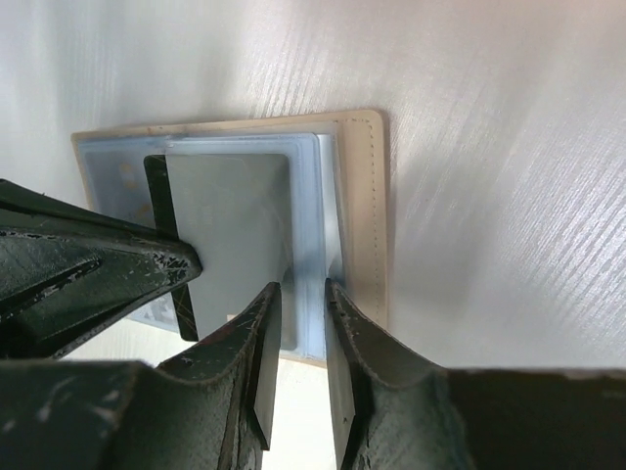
Would you say the surface at column 352, row 347 is behind the surface at column 110, row 259, depth-wise, from the camera's view? -> no
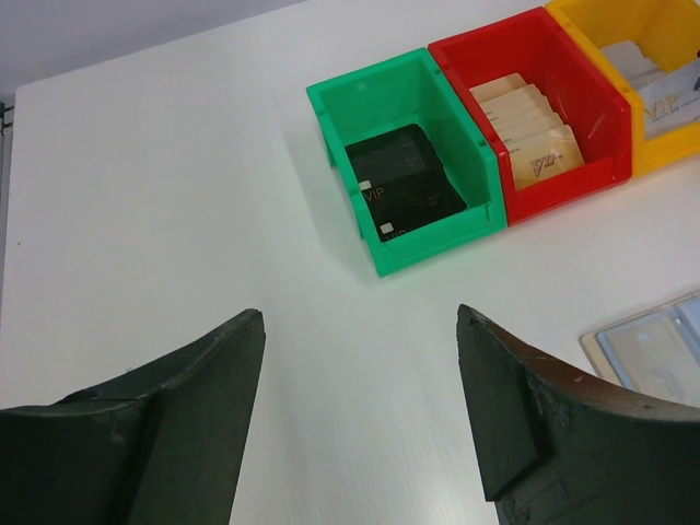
Would you say the surface at column 277, row 104 is behind the surface at column 168, row 264, depth-wise, from the camera's view? -> yes
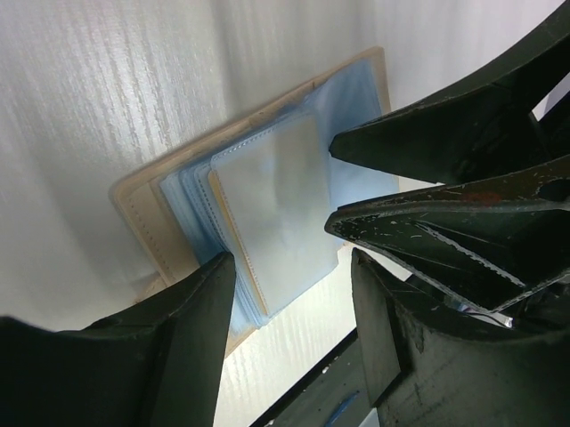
Would you say the surface at column 538, row 128 is behind the surface at column 422, row 171, depth-wise, from the camera's view? -> no
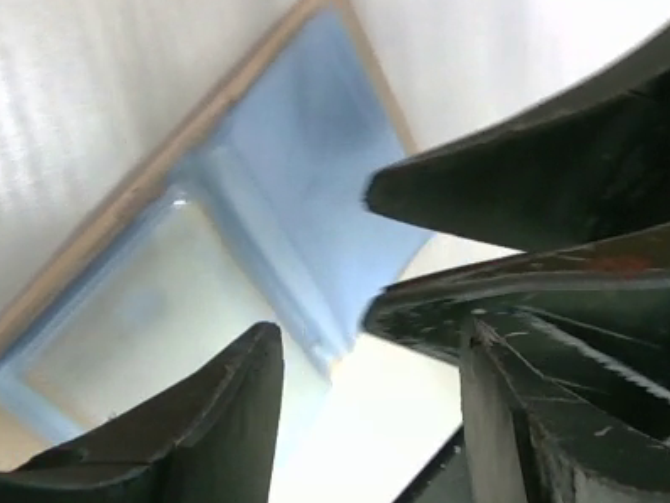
Would you say the surface at column 434, row 61 is behind the surface at column 579, row 439, depth-wise, from the camera's view? -> yes
